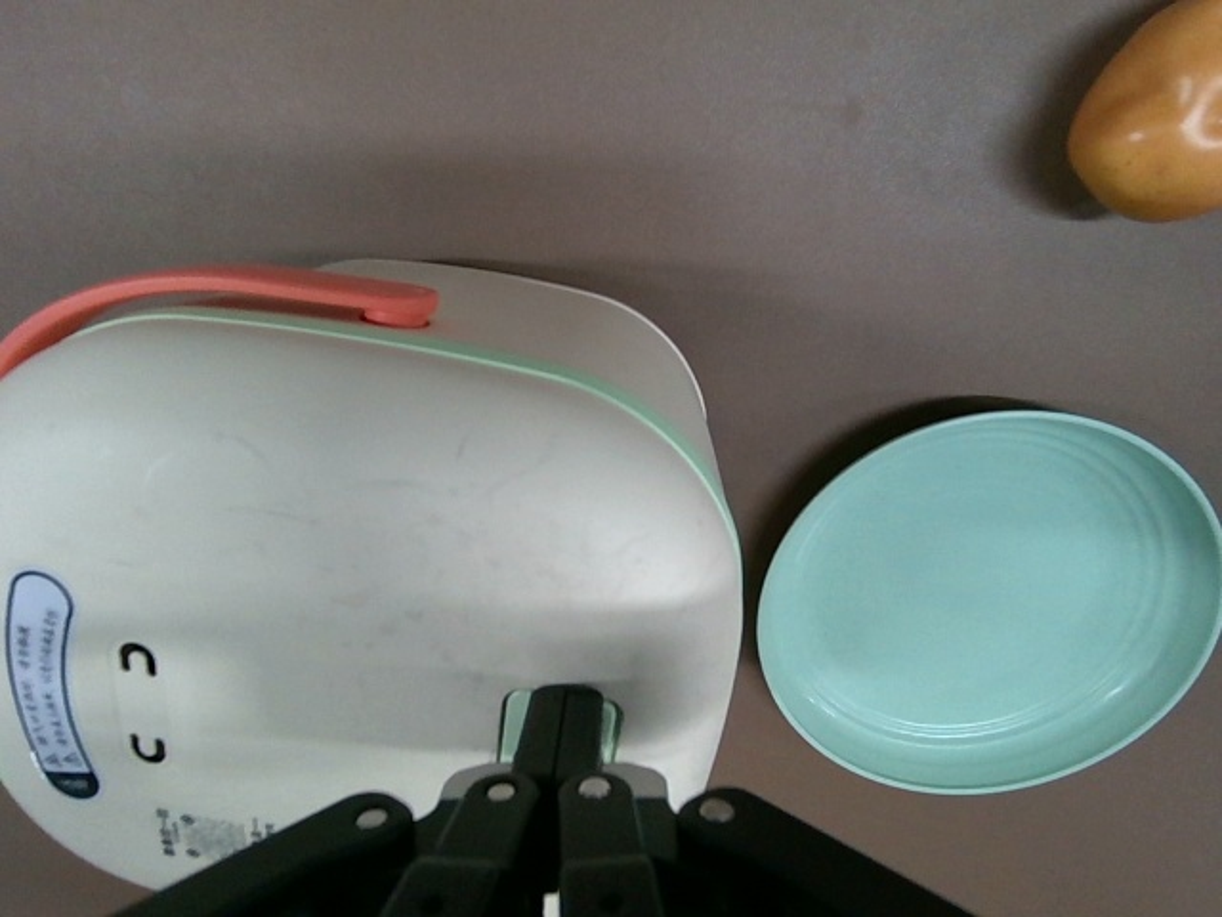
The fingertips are 18.6 cm off the table.
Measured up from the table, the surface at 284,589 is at 18.7 cm.
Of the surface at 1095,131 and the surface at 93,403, the surface at 1095,131 is lower.
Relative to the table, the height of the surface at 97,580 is 18.7 cm.
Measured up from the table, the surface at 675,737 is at 17.9 cm.
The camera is 31.0 cm above the table.
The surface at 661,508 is 17.2 cm above the table.
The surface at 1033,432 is 1.6 cm above the table.
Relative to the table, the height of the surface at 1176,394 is 0.0 cm.
